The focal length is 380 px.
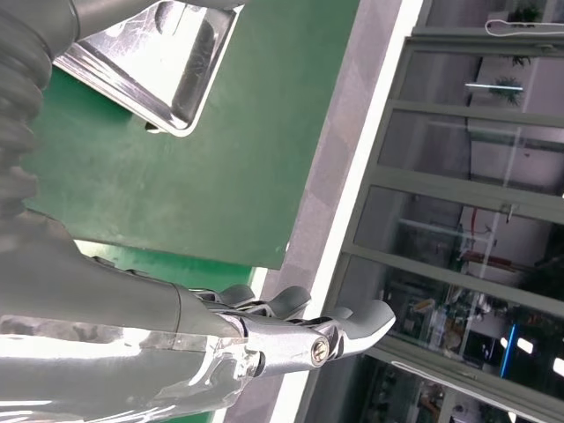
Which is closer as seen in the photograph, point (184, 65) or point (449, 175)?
point (184, 65)

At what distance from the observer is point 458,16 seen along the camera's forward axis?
2790 millimetres

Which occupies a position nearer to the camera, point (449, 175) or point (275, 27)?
point (275, 27)

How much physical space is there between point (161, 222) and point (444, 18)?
311.8cm

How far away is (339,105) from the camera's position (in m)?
2.203

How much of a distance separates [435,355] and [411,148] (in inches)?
55.76

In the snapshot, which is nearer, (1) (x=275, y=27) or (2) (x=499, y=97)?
(1) (x=275, y=27)

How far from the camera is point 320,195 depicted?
88.59 inches

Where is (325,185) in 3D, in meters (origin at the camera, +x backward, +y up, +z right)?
(-2.277, 0.156, 0.263)

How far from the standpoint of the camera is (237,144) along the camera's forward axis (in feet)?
1.712

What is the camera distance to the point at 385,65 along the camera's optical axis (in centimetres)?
256.2

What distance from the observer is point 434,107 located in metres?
2.658

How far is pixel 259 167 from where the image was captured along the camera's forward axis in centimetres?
57.1

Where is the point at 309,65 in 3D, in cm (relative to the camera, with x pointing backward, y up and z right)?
(-62.1, 23.9, 4.6)

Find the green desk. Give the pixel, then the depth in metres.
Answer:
(211,166), 0.491 metres

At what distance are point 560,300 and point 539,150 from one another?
94.2 centimetres

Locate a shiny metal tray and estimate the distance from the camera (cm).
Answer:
(159, 67), 29.6 cm

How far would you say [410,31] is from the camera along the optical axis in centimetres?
274.7

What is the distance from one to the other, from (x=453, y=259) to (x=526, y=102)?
115.6 centimetres
